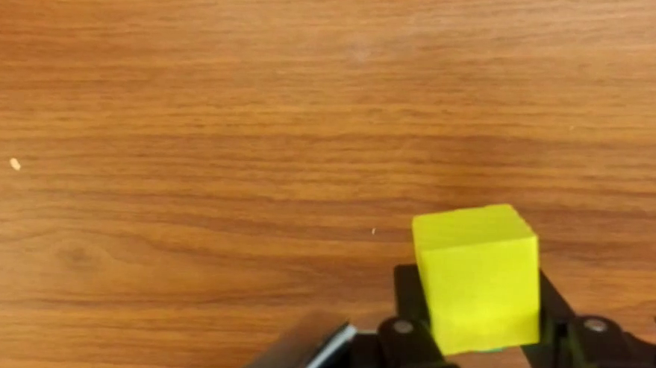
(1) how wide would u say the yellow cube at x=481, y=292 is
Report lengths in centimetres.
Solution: I'd say 3.1 cm.
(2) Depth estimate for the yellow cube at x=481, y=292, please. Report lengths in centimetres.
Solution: Looks like 14.3 cm.
